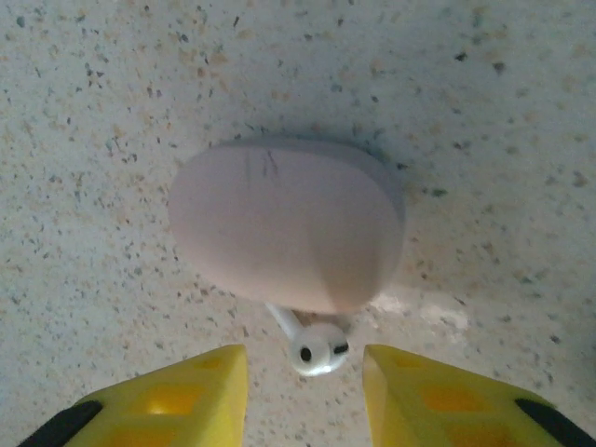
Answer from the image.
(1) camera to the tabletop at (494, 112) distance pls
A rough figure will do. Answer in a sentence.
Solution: It's about 3 inches away.
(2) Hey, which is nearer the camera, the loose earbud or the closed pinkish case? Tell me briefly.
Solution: Closer: the closed pinkish case
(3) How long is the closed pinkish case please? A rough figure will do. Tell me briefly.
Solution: 2 inches or so.
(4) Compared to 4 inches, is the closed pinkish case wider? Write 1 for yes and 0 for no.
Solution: 0
